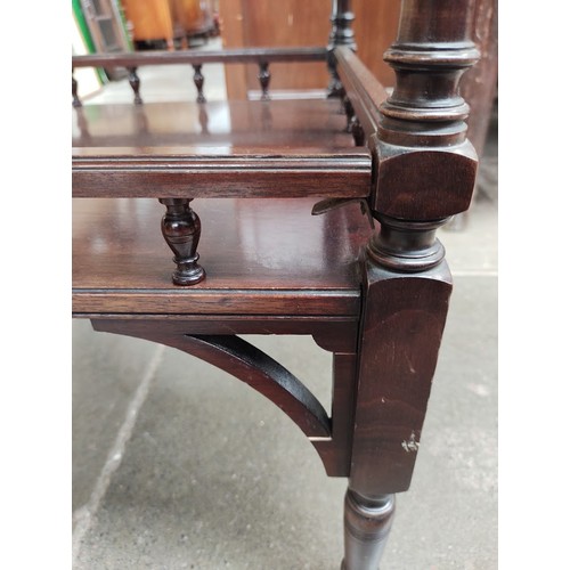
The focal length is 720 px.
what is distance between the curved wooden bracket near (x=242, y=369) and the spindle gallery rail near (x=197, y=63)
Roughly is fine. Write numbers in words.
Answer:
Forty-eight centimetres
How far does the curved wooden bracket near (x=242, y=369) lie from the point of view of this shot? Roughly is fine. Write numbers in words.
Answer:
Fifty-three centimetres
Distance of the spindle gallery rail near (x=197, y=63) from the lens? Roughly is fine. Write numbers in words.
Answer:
Eighty-eight centimetres
